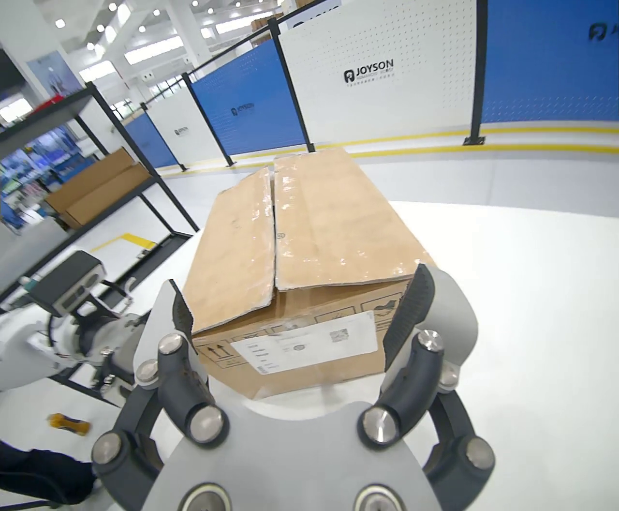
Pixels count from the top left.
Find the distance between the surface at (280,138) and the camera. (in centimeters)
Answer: 261.0 centimeters or so.
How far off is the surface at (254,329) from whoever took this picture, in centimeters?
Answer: The camera is 20.4 centimeters from the surface at (254,329).
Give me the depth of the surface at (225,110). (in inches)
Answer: Approximately 105.3 inches.
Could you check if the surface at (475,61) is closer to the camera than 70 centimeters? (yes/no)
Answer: no
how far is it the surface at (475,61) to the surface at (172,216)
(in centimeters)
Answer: About 290.5 centimeters.
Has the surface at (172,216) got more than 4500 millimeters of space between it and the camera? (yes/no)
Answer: no
